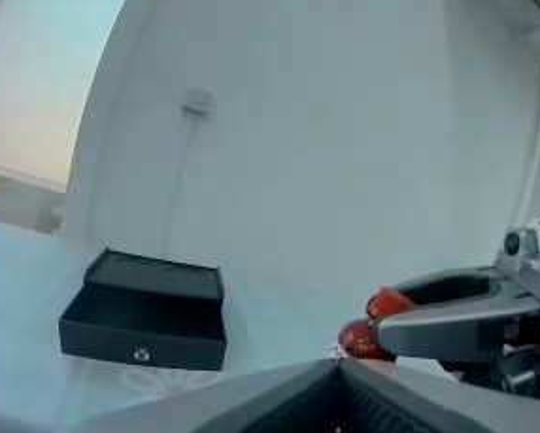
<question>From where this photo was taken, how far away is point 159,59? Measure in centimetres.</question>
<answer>96.3 centimetres.</answer>
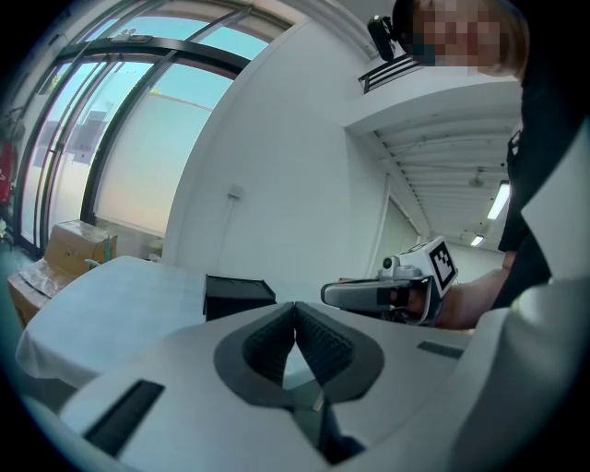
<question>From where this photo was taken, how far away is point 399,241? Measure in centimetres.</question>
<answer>295.7 centimetres.</answer>
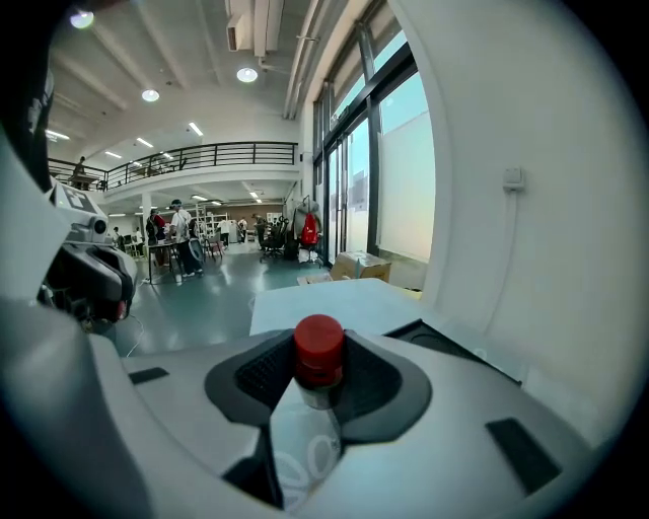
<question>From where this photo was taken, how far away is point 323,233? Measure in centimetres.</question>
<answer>325.4 centimetres.</answer>
